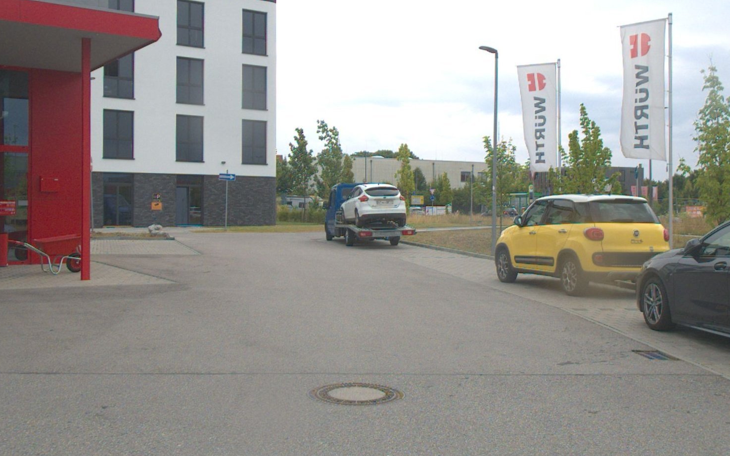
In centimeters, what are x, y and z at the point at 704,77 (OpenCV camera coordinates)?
(843, -356, 1956)

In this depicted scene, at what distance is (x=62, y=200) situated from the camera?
17.5 meters

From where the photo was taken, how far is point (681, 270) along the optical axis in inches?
365

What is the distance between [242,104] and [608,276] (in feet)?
123

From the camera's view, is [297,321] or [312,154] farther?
[312,154]

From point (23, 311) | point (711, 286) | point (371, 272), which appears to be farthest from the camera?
point (371, 272)

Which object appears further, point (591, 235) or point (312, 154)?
point (312, 154)

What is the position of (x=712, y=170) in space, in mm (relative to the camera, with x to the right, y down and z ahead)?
(8253, -1303, 18787)

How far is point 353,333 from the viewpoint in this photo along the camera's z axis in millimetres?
9005

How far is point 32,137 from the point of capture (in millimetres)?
17155

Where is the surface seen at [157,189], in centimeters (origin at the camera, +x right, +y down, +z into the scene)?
(-1167, -208, 4509)

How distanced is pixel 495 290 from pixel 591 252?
5.74 ft

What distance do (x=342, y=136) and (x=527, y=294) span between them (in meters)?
40.5

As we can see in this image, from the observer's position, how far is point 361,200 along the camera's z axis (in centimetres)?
2801

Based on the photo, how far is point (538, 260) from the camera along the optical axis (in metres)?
14.5

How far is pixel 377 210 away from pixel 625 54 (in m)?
9.46

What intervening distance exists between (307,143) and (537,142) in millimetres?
30902

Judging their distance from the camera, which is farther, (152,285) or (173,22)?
(173,22)

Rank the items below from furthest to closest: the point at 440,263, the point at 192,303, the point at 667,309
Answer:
the point at 440,263 > the point at 192,303 > the point at 667,309

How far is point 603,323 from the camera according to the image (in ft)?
33.2

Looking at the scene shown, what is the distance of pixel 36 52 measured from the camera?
49.7ft

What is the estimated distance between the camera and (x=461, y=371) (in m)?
7.16

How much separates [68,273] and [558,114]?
19.7 m
